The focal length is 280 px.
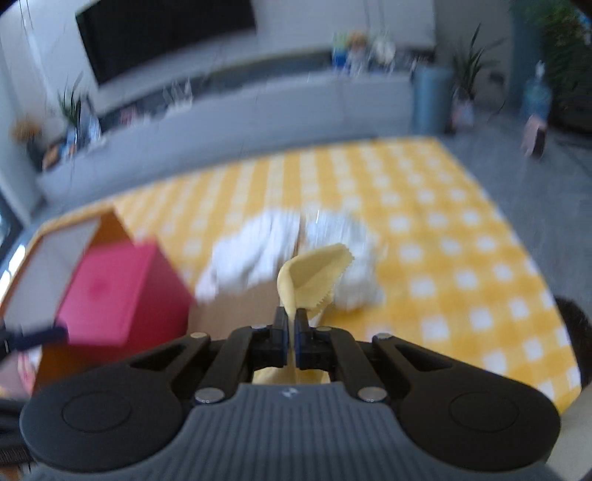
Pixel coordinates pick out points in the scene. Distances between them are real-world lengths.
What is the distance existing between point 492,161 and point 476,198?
1.140 meters

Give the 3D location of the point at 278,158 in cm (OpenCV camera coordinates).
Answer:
(-2.8, -18.5, 54.0)

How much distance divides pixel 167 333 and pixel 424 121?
165.4 centimetres

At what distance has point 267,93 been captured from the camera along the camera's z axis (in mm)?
1434

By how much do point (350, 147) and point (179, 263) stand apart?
39.0 cm

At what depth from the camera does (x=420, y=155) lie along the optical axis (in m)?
0.472

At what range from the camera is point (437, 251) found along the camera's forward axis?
1.024 feet

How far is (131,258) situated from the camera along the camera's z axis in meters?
0.224

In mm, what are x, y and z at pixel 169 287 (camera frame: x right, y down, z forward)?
(-118, 37, 247)

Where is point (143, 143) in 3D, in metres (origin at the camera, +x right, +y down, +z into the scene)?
(-1.015, -0.723, 1.598)

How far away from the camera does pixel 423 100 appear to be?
1271 millimetres

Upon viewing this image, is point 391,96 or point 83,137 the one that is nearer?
point 391,96

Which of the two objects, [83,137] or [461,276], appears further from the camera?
[83,137]

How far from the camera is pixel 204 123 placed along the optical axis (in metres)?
1.548

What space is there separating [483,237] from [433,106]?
4.394 feet

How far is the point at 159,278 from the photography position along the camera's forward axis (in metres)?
0.232

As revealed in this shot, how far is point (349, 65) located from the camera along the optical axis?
1.428m

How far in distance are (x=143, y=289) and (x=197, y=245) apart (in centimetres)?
20.6

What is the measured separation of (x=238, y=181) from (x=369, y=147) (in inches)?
10.57

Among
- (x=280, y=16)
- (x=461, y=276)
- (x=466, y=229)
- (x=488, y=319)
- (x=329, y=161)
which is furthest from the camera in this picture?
(x=280, y=16)

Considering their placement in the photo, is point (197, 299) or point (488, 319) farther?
point (197, 299)

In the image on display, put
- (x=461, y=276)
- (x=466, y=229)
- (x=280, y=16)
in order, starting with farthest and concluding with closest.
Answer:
(x=280, y=16) → (x=466, y=229) → (x=461, y=276)

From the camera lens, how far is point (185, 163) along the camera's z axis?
1599mm
